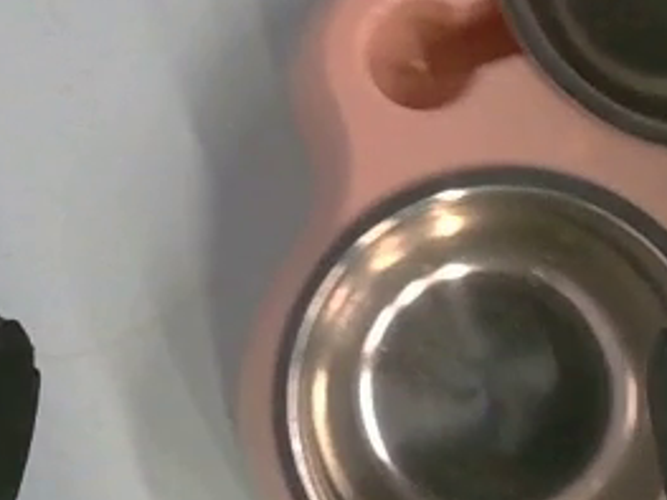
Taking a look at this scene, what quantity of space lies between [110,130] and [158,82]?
0.076 ft

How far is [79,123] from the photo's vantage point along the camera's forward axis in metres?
0.372

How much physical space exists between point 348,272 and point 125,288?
0.085m

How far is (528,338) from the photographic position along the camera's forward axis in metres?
0.349

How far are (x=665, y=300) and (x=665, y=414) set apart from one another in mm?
185

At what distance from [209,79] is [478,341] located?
0.414 ft

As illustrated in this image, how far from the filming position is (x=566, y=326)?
34.6 centimetres

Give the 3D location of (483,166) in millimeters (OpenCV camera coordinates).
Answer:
(44, -25, 318)

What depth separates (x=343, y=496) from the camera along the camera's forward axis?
1.049ft

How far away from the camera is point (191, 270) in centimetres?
36.8

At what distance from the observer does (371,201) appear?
0.319 metres

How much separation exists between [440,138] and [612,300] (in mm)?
75

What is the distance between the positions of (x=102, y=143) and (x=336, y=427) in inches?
4.97

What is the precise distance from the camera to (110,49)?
0.373 meters

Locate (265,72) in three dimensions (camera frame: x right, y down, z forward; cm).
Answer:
(-2.3, -6.1, 37.2)

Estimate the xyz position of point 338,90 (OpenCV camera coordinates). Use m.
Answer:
(0.002, -0.047, 0.318)

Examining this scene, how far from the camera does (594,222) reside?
322 mm

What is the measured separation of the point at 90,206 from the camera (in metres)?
0.370
